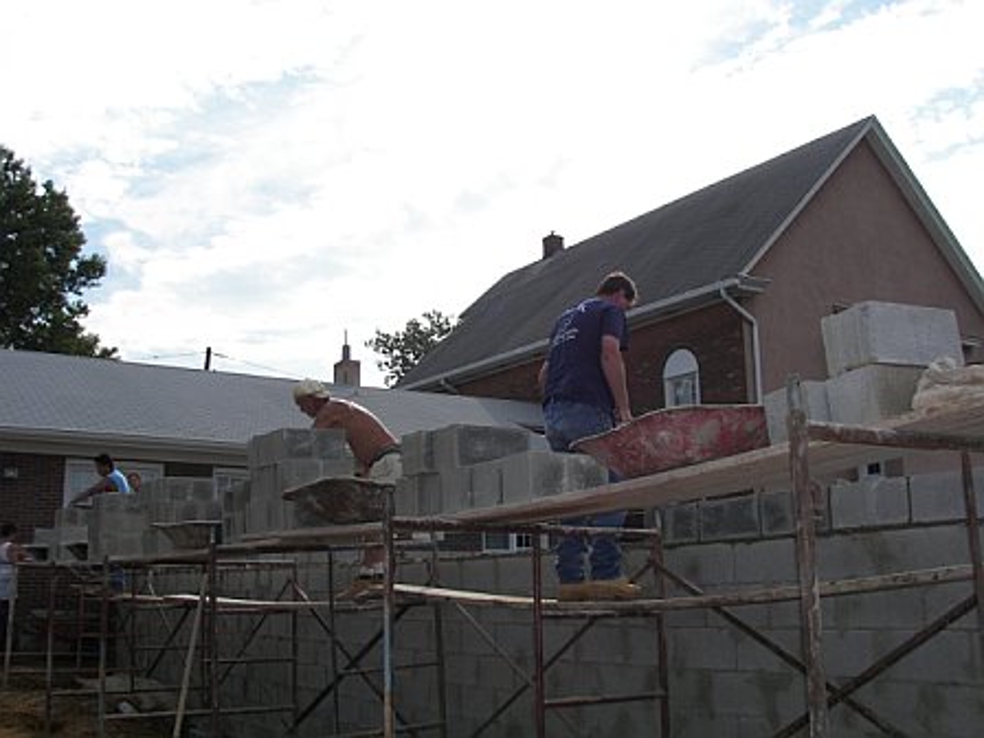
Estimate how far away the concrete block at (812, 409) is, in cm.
370.3
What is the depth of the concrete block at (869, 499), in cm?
486.3
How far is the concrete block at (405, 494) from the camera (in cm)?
633.6
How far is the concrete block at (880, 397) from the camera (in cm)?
353.1
